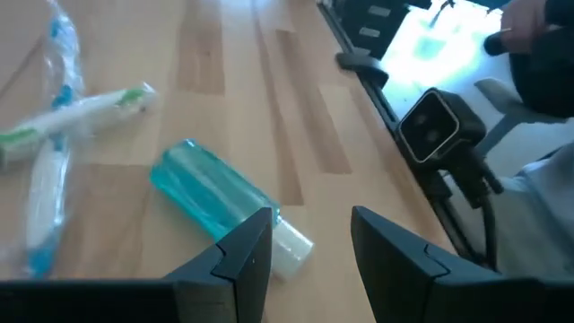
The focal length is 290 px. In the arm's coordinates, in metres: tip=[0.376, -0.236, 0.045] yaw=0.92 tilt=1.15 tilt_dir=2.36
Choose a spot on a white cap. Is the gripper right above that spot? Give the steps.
White cap: at (291, 249)
Where the gripper would land: (289, 257)
Error right in the image ≈ 0.000 m
Error up in the image ≈ 0.004 m
Image right, in the arm's axes = (cos(yaw), sin(yaw)) = (cos(0.92), sin(0.92)) = (0.606, 0.796)
Image up, in the arm's axes = (-sin(yaw), cos(yaw)) = (-0.796, 0.606)
Move = error right × image right + error up × image up = 0.000 × (0.606, 0.796) + 0.004 × (-0.796, 0.606) = (-0.003, 0.002) m
New position = tip + move = (0.376, -0.236) + (-0.003, 0.002) = (0.373, -0.234) m
Distance to move = √((-0.003)² + 0.002²) = 0.004 m
Lined up (within 0.02 m)? 0.004 < 0.02, so yes
